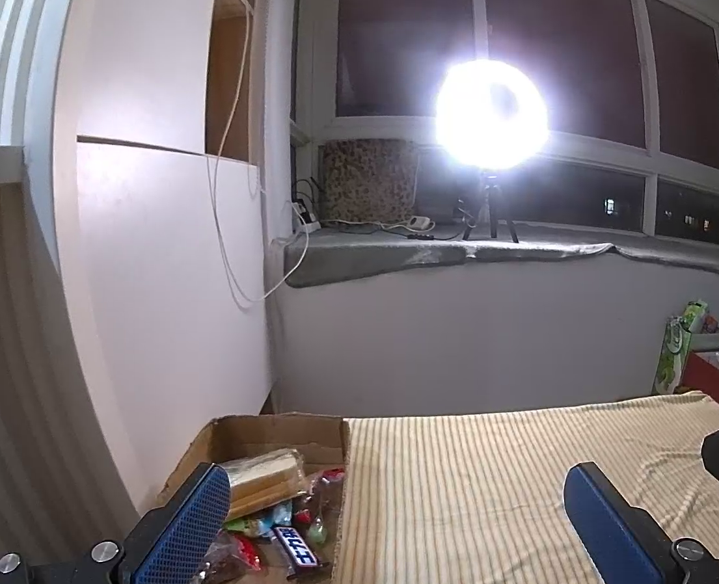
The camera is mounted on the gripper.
1. The spot at pixel <718, 241> nearer to the lens than the striped bed located at <470, 535>? Answer in JSON.
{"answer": false}
2. The spot at pixel <175, 525> nearer to the lens than the spot at pixel <673, 103>? Answer in JSON.
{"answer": true}
3. The spot at pixel <269, 17> nearer to the lens than the spot at pixel <198, 78>? Answer in JSON.
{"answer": false}
